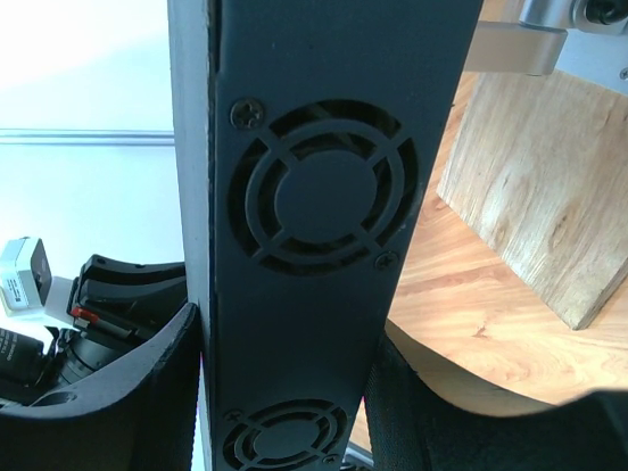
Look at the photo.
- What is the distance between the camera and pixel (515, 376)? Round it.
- About 44 centimeters.
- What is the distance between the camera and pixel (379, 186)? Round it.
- About 8 centimeters.
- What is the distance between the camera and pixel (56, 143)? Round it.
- About 100 centimeters.
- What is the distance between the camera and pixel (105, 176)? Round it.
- About 103 centimeters.
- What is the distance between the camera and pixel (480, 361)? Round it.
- About 49 centimeters.
